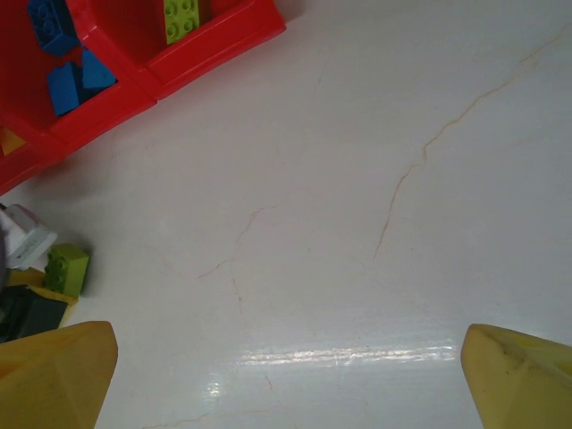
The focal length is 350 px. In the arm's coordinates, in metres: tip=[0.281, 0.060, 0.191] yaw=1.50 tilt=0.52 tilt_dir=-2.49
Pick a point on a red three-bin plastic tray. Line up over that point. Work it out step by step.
Red three-bin plastic tray: pixel (223, 39)
Going straight down, the gripper lands at: (373, 241)
Offset right in the picture ≈ -0.101 m
Offset up in the picture ≈ 0.143 m
Picture right, in the arm's axes = (cos(yaw), sin(yaw)) = (cos(1.50), sin(1.50)) = (0.071, 0.997)
Picture up, in the arm's axes = (-sin(yaw), cos(yaw)) = (-0.997, 0.071)
Move = offset right * picture right + offset up * picture up = -0.101 * (0.071, 0.997) + 0.143 * (-0.997, 0.071) = (-0.150, -0.091) m
Target = tip + move = (0.281, 0.060) + (-0.150, -0.091) = (0.131, -0.031) m
Length of the move = sqrt((-0.150)^2 + (-0.091)^2) = 0.175 m
Lined up before moving (within 0.02 m)? 0.175 >= 0.02, so no
